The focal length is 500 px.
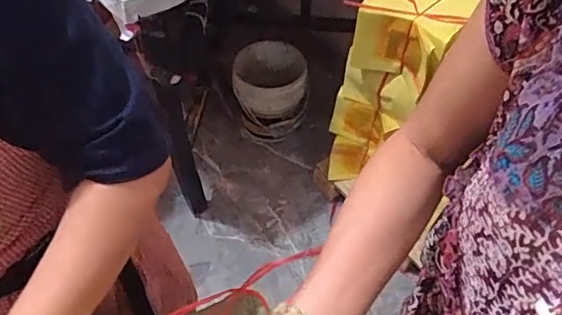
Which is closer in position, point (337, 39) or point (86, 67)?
point (86, 67)

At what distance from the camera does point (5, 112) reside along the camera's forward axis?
0.42 metres

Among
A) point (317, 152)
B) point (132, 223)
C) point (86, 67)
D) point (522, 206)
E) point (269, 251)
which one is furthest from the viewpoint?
point (317, 152)

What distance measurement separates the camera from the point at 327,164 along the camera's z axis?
5.136 ft

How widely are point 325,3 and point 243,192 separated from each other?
66.8 centimetres

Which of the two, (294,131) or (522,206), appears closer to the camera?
(522,206)

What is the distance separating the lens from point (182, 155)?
4.979ft

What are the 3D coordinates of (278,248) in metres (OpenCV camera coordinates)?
(-0.008, 0.284, 1.555)

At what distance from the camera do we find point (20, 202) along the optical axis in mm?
479

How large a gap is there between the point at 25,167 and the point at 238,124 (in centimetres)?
140.8

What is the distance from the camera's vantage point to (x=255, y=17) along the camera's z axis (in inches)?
65.62

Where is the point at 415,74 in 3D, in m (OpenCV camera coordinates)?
(0.311, -0.193, 1.153)

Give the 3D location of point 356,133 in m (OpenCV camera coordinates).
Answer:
(0.216, -0.068, 1.439)

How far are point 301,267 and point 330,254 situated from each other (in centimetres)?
116.3

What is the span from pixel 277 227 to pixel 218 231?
7.27 inches

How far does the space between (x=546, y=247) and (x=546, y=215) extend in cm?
1.8

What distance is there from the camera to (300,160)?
5.648ft

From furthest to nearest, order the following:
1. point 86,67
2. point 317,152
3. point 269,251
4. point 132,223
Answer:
point 317,152 → point 269,251 → point 132,223 → point 86,67

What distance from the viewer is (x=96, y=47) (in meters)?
0.44

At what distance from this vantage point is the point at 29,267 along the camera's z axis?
533mm

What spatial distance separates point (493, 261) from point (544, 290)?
0.113ft

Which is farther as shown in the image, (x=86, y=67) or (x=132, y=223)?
(x=132, y=223)

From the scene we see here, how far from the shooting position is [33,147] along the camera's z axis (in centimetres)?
45.2
